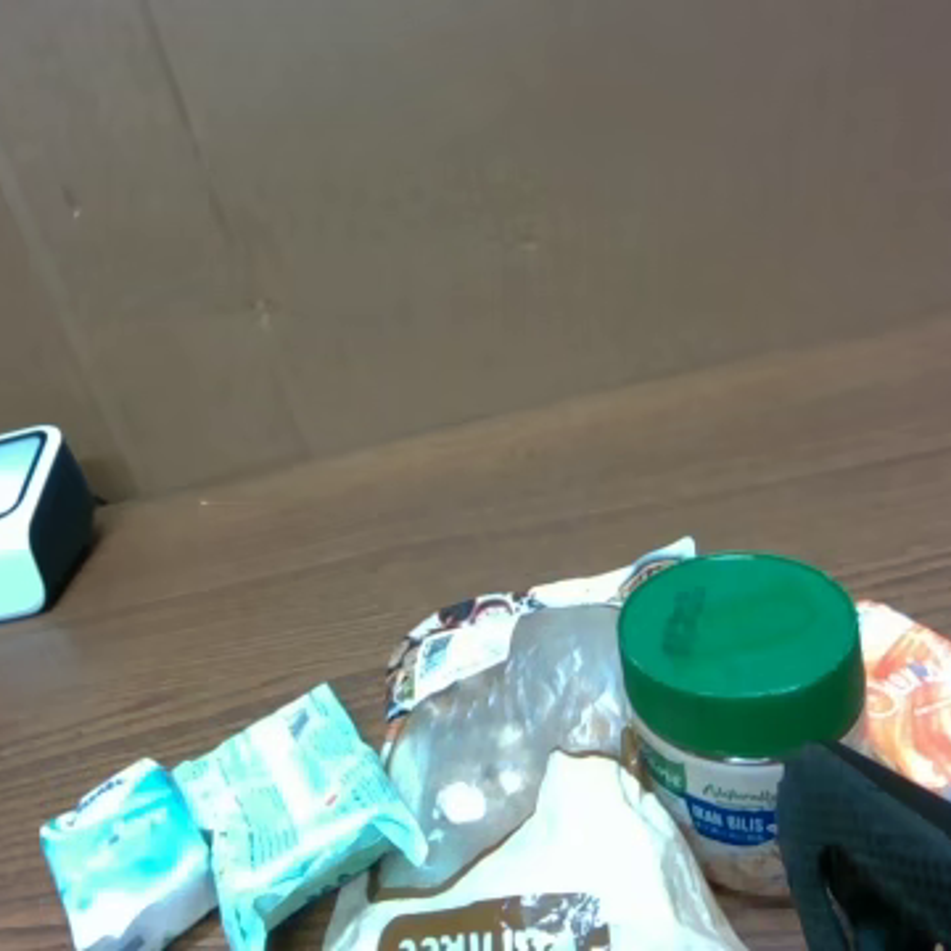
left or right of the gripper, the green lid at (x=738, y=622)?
Right.
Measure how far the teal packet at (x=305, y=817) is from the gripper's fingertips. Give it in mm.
224 mm.
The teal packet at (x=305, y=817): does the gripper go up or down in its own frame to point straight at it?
Down.
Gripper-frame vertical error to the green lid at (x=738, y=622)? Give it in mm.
69 mm down.
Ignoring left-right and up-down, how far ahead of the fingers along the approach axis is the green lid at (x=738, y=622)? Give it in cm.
13.2 cm.
